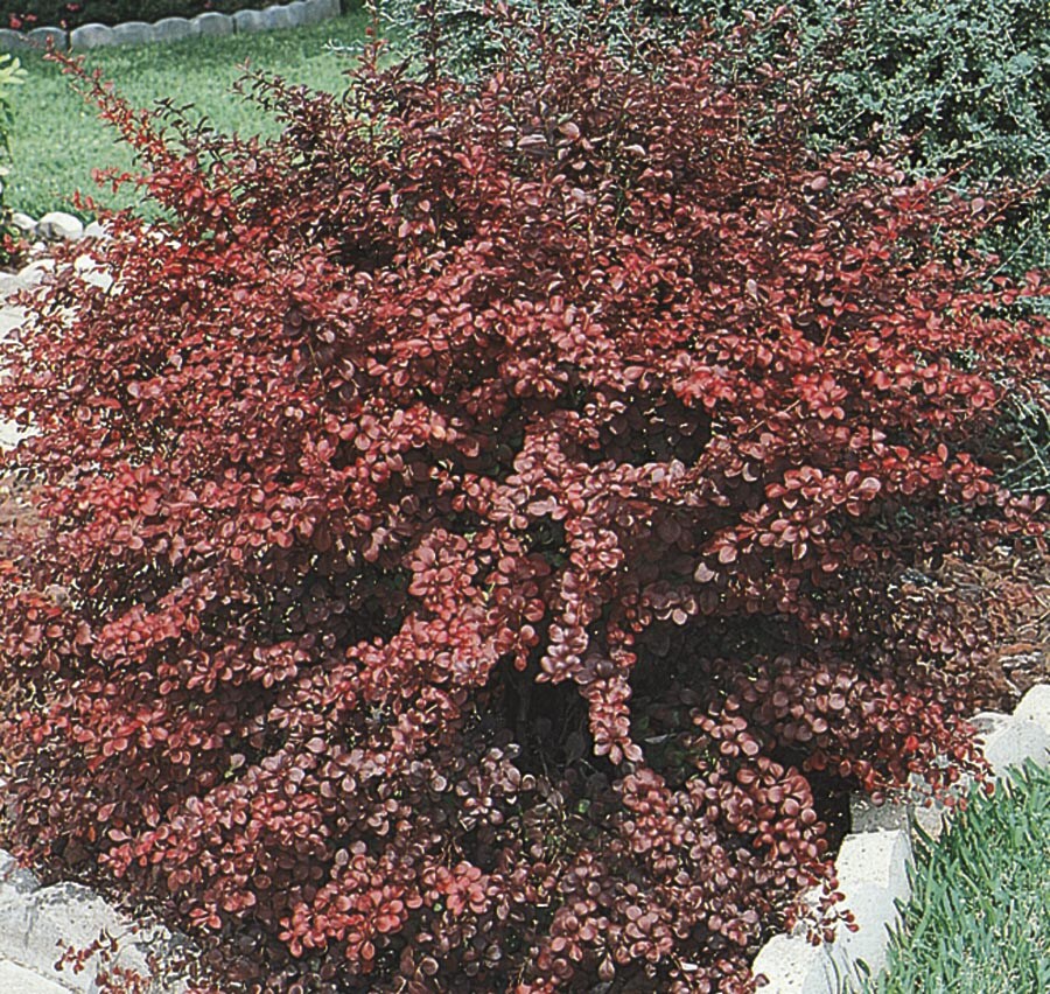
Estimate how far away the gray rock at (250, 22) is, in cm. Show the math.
Endpoints: (232, 21), (265, 21)
Physical span ≈ 31.0 cm
Apparent span = 265 − 232 = 33 px
Focal length ≈ 1470 px
Distance from the camera = focal length × physical span ÷ apparent span = 1470 × 31.0 ÷ 33 = 1380.9 cm
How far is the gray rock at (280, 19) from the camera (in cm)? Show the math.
Endpoints: (262, 15), (291, 15)
Physical span ≈ 27.6 cm
Apparent span = 291 − 262 = 29 px
Distance from the camera = focal length × physical span ÷ apparent span = 1470 × 27.6 ÷ 29 = 1399.0 cm
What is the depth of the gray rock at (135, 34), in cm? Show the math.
Endpoints: (112, 34), (153, 32)
Physical span ≈ 37.0 cm
Apparent span = √((153 − 112)² + (34 − 32)²) = 41 px
Distance from the camera = focal length × physical span ÷ apparent span = 1470 × 37.0 ÷ 41 = 1326.6 cm
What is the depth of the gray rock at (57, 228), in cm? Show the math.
Endpoints: (37, 222), (84, 230)
Physical span ≈ 23.6 cm
Apparent span = √((84 − 37)² + (230 − 222)²) = 48 px
Distance from the camera = focal length × physical span ÷ apparent span = 1470 × 23.6 ÷ 48 = 722.8 cm
